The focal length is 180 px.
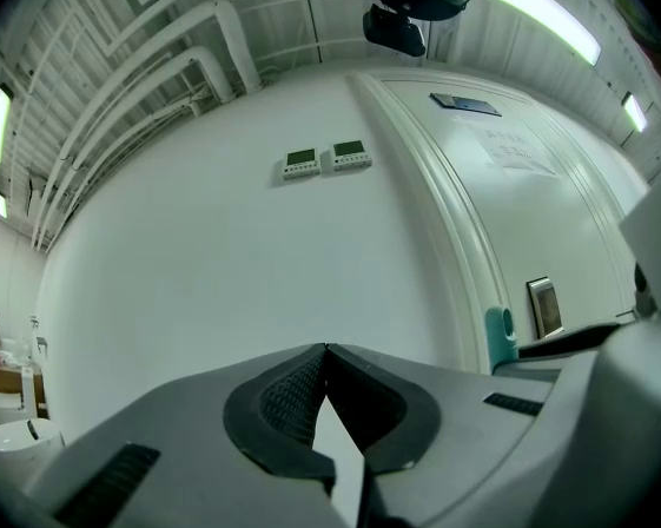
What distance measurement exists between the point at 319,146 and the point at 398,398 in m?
0.48

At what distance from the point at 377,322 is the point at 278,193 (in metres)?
0.31

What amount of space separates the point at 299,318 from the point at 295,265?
85 millimetres

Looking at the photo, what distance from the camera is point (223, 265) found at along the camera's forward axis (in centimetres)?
30.4

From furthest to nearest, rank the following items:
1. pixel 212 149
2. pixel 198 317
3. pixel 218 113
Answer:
pixel 218 113 → pixel 212 149 → pixel 198 317

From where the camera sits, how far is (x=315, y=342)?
24.0cm

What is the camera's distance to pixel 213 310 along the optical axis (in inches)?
10.84

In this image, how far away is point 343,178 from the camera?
340mm

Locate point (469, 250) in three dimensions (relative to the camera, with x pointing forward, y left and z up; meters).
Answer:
(0.245, -0.222, 0.020)

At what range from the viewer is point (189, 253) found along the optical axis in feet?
1.08

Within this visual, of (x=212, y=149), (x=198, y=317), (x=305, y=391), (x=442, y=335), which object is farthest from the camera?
(x=212, y=149)

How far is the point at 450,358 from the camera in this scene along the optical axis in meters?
0.21

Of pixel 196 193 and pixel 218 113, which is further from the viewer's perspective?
pixel 218 113

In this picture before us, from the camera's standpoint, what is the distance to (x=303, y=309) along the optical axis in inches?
10.17

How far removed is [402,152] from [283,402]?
0.45 m

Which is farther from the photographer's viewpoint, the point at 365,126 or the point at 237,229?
the point at 365,126

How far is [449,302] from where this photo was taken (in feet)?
0.77

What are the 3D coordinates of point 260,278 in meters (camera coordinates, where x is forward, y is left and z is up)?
(0.284, 0.116, -0.025)

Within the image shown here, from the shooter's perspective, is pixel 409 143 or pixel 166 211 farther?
pixel 166 211

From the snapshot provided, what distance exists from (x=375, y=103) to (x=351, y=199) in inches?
16.16

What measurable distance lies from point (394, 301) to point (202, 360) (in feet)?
1.09

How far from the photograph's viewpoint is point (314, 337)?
242 mm

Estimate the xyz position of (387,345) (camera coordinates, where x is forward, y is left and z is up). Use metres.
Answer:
(0.226, -0.077, -0.111)
